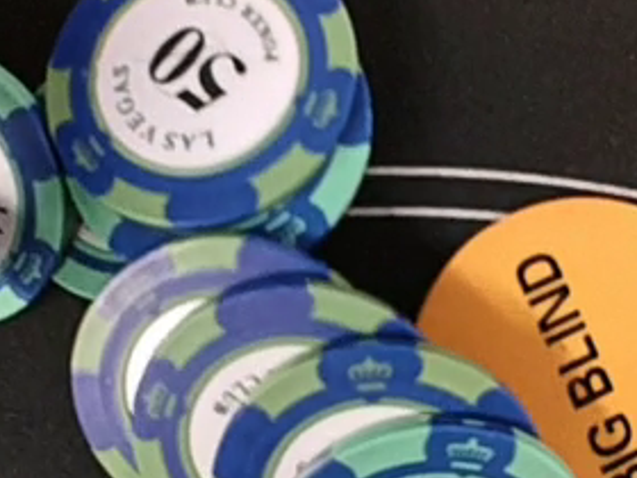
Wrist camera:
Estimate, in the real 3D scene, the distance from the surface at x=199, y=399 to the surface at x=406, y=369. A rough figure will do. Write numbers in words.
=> One inch
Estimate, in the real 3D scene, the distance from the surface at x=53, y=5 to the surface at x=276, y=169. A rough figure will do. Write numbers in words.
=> Two inches
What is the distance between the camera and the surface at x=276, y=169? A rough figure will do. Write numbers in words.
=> Four inches
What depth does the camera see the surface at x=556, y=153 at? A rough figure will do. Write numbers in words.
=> Four inches
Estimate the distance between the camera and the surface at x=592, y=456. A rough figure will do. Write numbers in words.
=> Four inches
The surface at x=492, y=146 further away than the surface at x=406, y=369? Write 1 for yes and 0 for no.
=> 1
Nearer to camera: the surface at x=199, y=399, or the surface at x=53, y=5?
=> The surface at x=199, y=399
